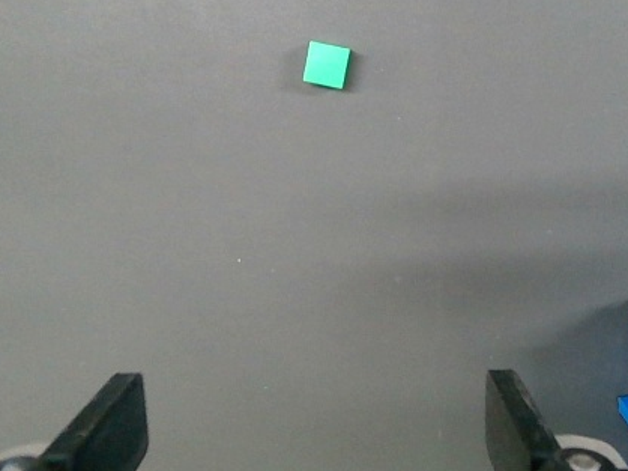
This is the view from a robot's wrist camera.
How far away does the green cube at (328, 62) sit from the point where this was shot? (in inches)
20.4

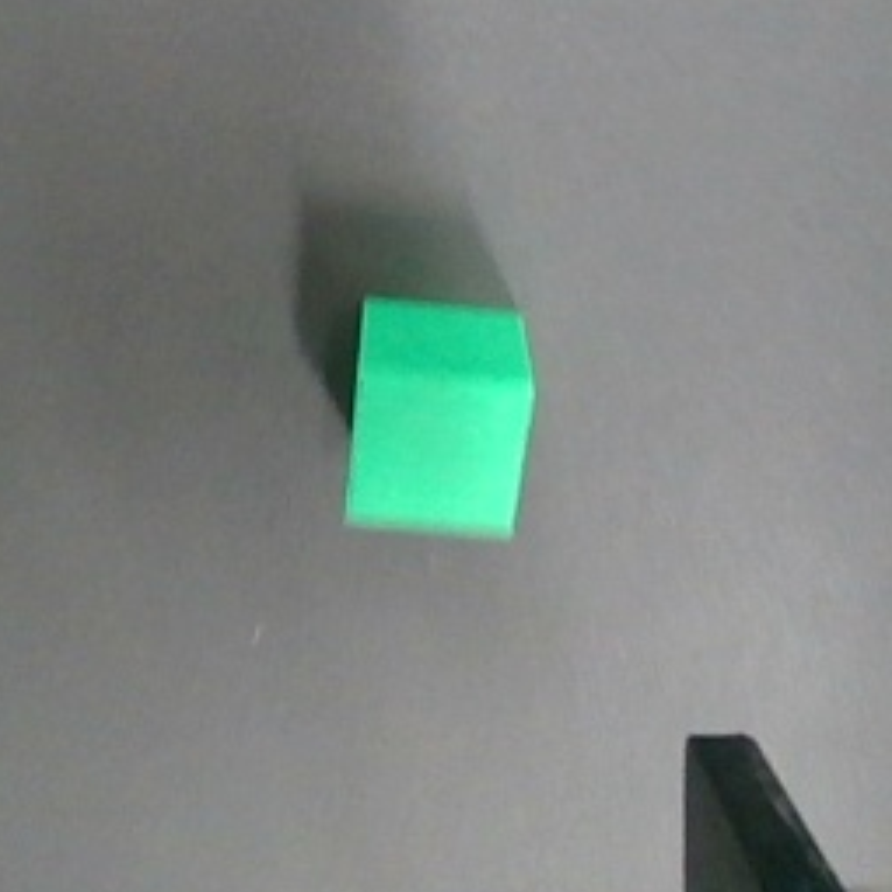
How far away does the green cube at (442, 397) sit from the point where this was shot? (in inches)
10.6

